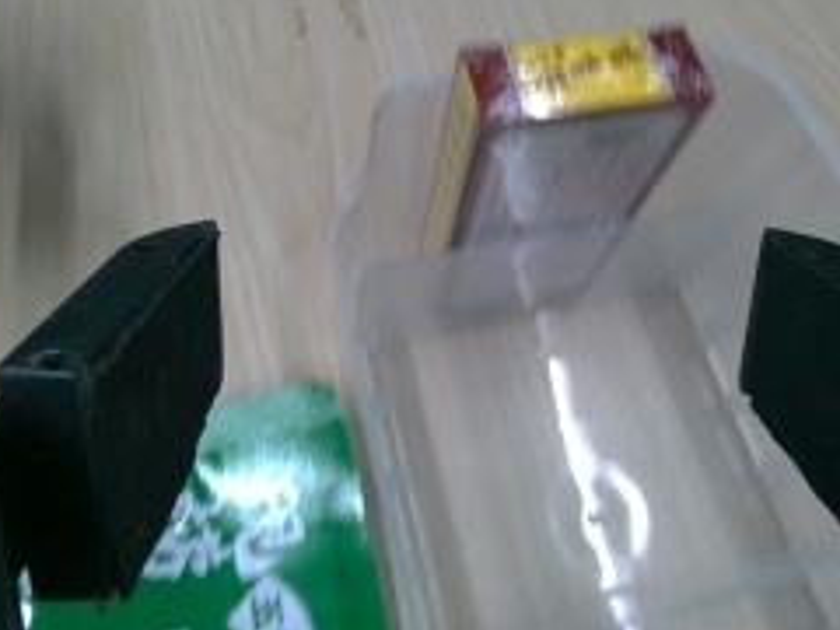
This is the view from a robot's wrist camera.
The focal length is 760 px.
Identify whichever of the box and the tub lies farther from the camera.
The tub
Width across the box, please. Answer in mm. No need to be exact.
Roughly 64 millimeters
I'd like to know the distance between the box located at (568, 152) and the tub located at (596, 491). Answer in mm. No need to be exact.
Roughly 129 millimeters
